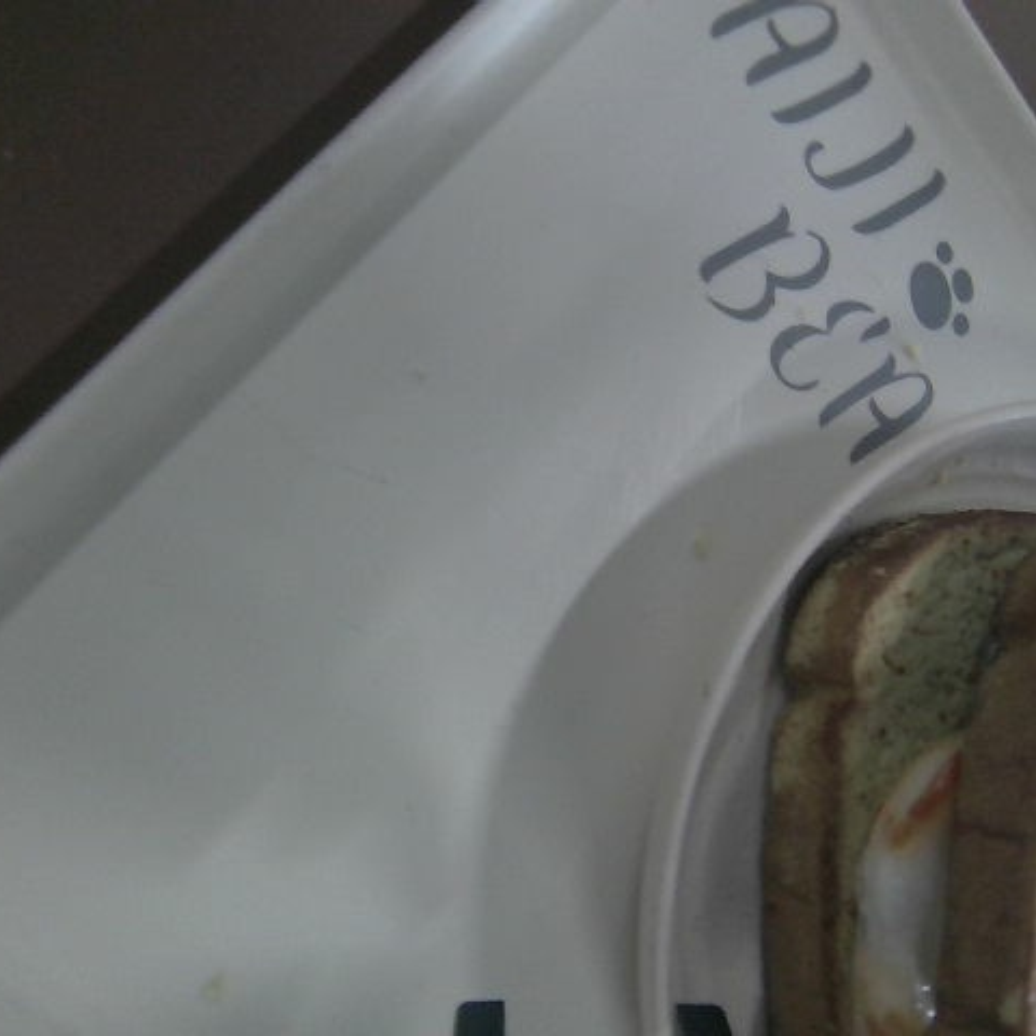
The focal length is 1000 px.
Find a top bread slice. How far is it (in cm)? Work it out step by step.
Position in the image: (890, 635)
Endpoints: (766, 953), (951, 514)
Size in pixels = sqrt((951 - 766)**2 + (953 - 514)**2) = 476 px
Physical size ~ 9.4 cm
Distance = focal length * physical size / size in pixels = 1000 * 9.4 / 476 = 19.7 cm
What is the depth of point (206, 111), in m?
0.164
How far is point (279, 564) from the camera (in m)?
0.168
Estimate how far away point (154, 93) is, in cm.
16.1
